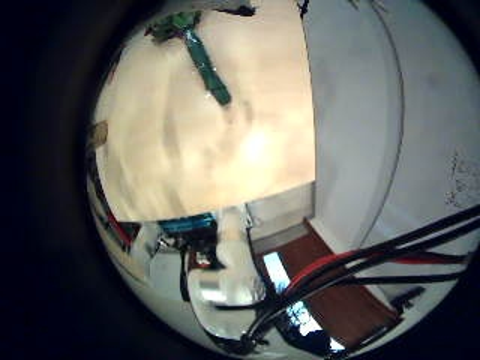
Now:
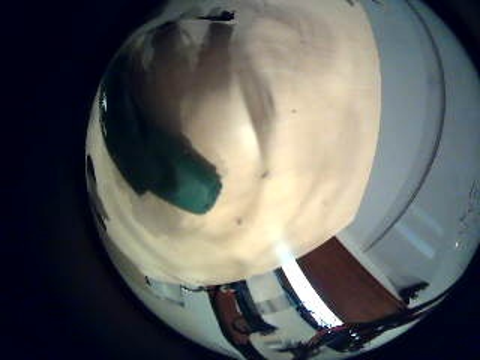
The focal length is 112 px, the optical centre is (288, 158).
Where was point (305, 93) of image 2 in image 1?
[261, 82]
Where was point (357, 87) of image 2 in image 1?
[286, 81]
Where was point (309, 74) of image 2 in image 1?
[263, 77]
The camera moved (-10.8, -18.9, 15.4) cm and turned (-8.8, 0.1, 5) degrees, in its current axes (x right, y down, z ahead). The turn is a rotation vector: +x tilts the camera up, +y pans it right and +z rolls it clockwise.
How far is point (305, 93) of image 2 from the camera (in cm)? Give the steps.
Match in image 1: (261, 82)
Lens distortion: too large to triangulate
Depth ≈ 8.1 cm
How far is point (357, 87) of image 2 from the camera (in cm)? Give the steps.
Match in image 1: (286, 81)
Lens distortion: too large to triangulate
Depth ≈ 10.3 cm
